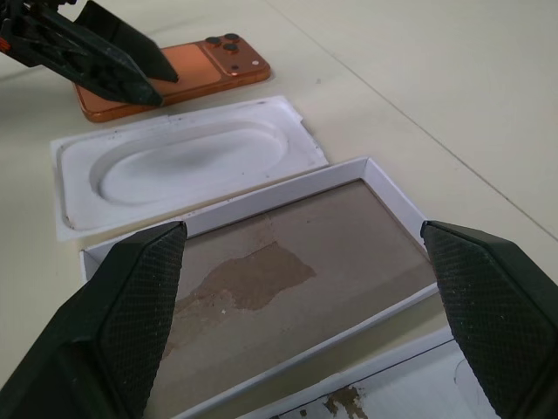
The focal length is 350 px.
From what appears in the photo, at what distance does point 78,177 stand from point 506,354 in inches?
9.58

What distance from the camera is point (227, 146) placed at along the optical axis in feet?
0.875

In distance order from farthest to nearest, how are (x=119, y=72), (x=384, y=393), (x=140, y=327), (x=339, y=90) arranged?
(x=339, y=90) → (x=119, y=72) → (x=384, y=393) → (x=140, y=327)

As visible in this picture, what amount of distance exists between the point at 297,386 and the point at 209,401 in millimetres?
39

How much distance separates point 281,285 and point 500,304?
0.132 meters

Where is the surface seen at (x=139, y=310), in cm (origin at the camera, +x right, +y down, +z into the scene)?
(-2.7, 2.0, 6.9)

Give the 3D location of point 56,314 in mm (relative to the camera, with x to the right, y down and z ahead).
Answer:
(-39, 19, 61)

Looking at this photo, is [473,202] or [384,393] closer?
[384,393]

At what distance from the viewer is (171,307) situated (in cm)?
8.7

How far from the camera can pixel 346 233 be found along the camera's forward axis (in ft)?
0.706

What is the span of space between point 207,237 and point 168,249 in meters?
0.122

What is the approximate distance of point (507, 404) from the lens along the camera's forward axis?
6.6cm

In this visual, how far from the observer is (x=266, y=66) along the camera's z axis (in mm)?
328

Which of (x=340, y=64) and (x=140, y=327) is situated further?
(x=340, y=64)

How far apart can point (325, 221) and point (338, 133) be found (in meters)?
0.089

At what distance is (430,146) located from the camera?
26.8 cm

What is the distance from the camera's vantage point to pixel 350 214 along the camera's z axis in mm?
224

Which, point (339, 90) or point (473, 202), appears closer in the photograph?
point (473, 202)

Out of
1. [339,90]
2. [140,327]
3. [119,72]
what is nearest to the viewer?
[140,327]

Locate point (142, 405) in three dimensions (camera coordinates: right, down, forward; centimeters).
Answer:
(-2.6, 3.9, 6.8)

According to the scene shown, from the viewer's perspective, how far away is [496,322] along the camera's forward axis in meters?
0.069

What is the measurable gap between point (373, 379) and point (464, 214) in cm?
12.8

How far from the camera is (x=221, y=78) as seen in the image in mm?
314
